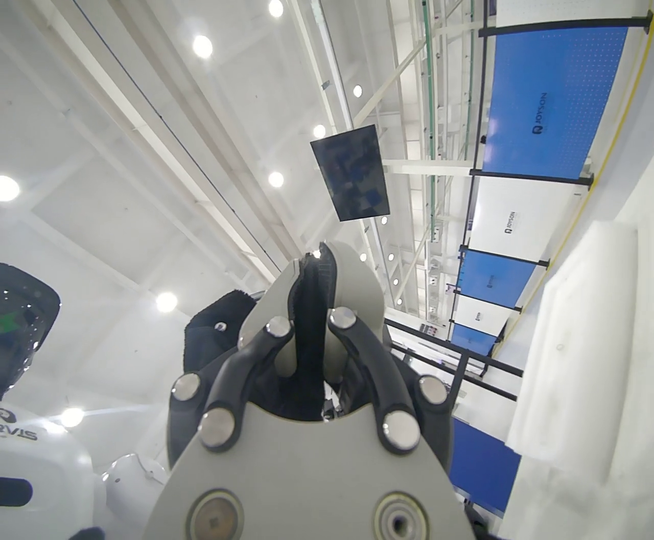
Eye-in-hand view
For this photo, is the surface at (99, 186) or the surface at (294, 77) closer to the camera?
=> the surface at (99, 186)
For this photo, is the surface at (557, 311) or the surface at (245, 134) closer to the camera?
=> the surface at (557, 311)
For this photo, is the surface at (86, 39) or the surface at (235, 133) closer to the camera?
=> the surface at (86, 39)
How much distance separates the camera from the surface at (389, 130), in m? A rough figure will do.
=> 5.8 m
How far is it from the surface at (235, 133) over to the surface at (294, 77), in m? A rough figure will do.
=> 1.5 m
So how far is the surface at (86, 39) from the surface at (245, 134), in m? A rough figure will do.
=> 2.1 m
